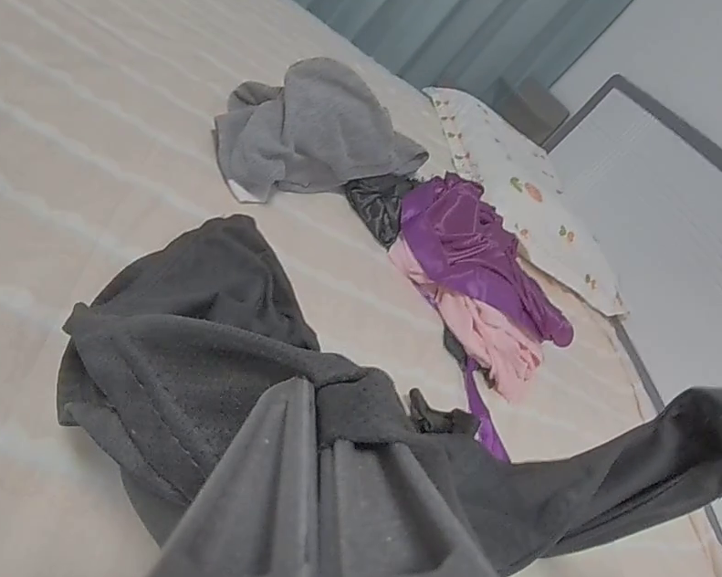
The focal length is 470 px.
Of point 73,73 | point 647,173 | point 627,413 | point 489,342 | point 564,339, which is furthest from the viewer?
point 647,173

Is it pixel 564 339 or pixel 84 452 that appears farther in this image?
pixel 564 339

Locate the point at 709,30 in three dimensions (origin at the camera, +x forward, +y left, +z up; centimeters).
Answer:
(106.4, -104.4, 66.7)

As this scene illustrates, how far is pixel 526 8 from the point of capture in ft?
4.708

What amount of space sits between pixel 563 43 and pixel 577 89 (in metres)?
0.197

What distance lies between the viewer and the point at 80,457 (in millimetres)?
230

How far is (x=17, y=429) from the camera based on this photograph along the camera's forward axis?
0.698 feet

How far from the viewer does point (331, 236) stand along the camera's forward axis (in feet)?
1.726

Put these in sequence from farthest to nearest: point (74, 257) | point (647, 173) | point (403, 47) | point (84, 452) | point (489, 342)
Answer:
1. point (403, 47)
2. point (647, 173)
3. point (489, 342)
4. point (74, 257)
5. point (84, 452)

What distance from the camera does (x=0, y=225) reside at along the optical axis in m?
0.256

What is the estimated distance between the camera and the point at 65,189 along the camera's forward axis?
0.307 metres

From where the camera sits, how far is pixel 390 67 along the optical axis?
156.6 cm

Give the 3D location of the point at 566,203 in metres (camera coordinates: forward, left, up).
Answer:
(1.185, -0.540, 0.202)

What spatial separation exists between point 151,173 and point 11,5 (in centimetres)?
25.2

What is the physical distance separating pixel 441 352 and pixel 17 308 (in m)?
0.412

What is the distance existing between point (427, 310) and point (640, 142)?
3.208 ft

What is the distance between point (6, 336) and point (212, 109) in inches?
14.47

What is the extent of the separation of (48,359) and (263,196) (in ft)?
0.902

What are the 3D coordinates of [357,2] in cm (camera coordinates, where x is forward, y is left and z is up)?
(139.2, 0.0, 95.0)

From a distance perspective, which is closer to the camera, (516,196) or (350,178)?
(350,178)

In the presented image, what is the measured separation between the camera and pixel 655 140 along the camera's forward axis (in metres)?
1.111

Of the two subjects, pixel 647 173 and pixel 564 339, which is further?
pixel 647 173

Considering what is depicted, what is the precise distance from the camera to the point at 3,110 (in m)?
0.293
